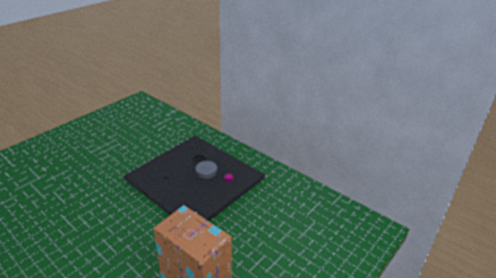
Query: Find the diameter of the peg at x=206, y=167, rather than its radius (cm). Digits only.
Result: 4.3
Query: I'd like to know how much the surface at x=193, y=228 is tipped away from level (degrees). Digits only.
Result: 0
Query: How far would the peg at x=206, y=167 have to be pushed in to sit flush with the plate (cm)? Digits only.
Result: 1.1
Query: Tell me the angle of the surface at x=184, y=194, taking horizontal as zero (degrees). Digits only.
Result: 0
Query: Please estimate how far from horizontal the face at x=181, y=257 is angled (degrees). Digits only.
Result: 89
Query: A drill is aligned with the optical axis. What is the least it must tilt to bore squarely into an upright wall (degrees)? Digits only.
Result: 35
